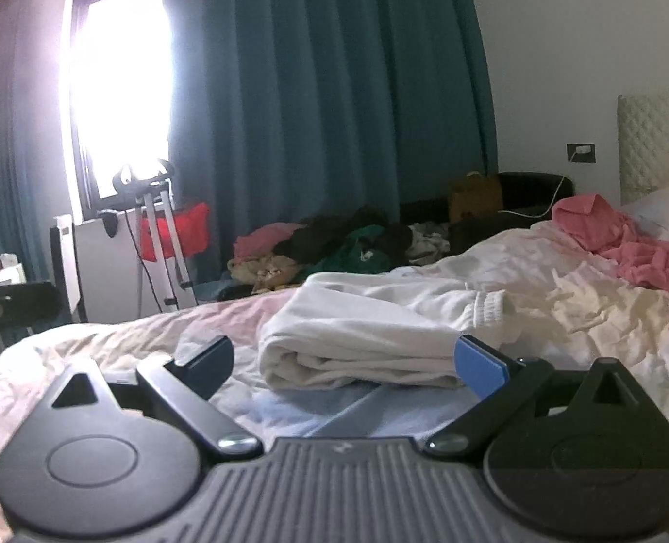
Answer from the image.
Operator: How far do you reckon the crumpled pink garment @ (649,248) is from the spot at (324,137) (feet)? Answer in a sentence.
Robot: The segment joining the crumpled pink garment @ (649,248) and the spot at (324,137) has a length of 4.6 ft.
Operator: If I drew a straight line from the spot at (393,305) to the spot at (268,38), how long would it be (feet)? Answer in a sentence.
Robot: The spot at (268,38) lies at a distance from the spot at (393,305) of about 5.0 ft.
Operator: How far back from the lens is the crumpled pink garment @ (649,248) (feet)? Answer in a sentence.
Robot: The crumpled pink garment @ (649,248) lies at roughly 2.0 ft from the camera.
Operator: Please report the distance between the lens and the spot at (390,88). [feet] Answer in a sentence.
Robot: The spot at (390,88) lies at roughly 5.2 ft from the camera.
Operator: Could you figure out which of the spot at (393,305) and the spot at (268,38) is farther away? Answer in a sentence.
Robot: Of the spot at (393,305) and the spot at (268,38), the more distant from the viewpoint is the spot at (268,38).
